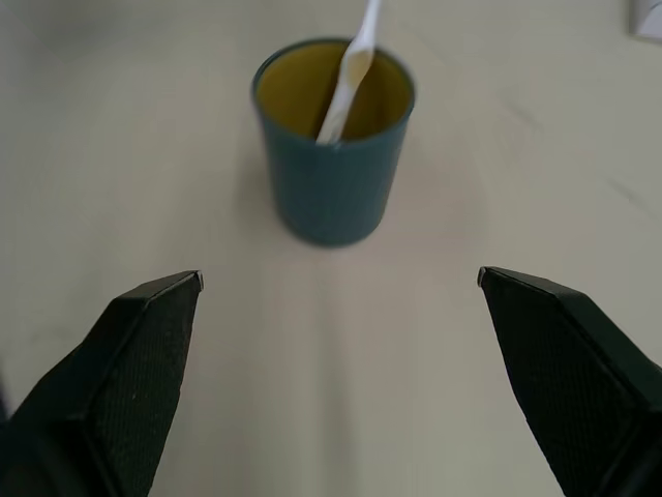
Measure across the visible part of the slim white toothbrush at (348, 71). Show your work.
Real span ≈ 1.3 cm
Edges: (339, 67), (363, 77)
Span in pixels = sqrt((363 - 339)^2 + (77 - 67)^2) = 26 px
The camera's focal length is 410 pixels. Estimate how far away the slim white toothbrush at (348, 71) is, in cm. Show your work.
Depth = focal length * real span / span in pixels = 410 * 1.3 / 26 = 20.5 cm
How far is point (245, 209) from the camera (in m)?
0.257
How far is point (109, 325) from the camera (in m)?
0.069
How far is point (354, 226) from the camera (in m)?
0.229
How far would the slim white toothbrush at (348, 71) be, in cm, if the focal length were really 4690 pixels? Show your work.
Depth = focal length * real span / span in pixels = 4690 * 1.3 / 26 = 234.5 cm
